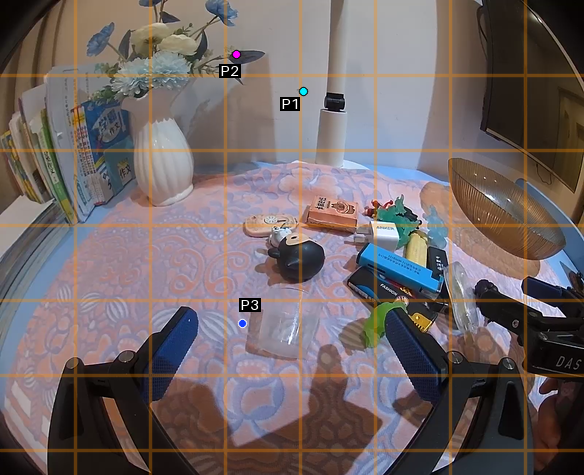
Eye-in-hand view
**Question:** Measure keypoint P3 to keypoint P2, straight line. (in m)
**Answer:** About 0.387 m apart.

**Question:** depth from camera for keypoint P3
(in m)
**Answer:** It's roughly 0.156 m from the lens.

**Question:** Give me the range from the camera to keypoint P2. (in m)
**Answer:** Keypoint P2 sits about 0.262 m away.

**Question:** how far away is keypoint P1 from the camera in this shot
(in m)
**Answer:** It's roughly 0.356 m from the lens.

